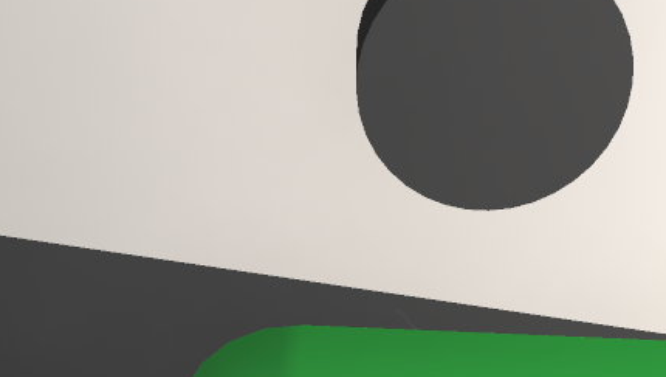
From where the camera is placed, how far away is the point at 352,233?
193mm

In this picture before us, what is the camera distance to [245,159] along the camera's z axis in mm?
185

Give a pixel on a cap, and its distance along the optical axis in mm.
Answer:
[490, 69], 145 mm

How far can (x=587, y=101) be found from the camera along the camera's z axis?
0.484 feet

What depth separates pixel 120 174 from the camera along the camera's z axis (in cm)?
18.8

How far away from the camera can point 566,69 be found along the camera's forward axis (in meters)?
0.145

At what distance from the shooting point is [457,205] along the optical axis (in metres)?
0.158

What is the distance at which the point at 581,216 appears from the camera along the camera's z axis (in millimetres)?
189
